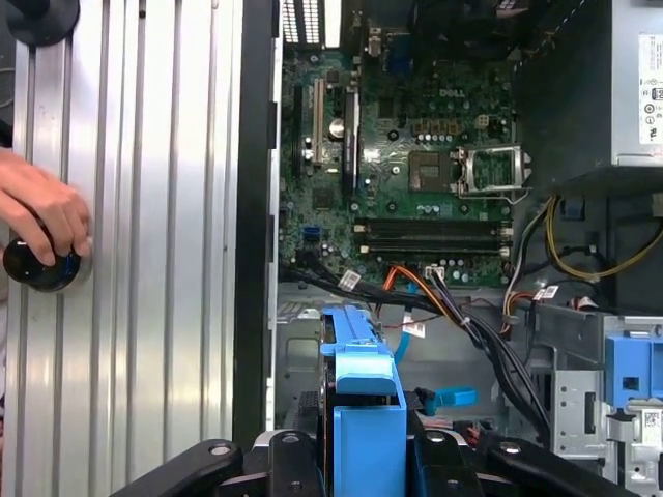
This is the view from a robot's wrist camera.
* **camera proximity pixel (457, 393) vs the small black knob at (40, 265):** pixel (457, 393)
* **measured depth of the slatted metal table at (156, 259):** 17.5 in
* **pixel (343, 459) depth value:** 4.5 in
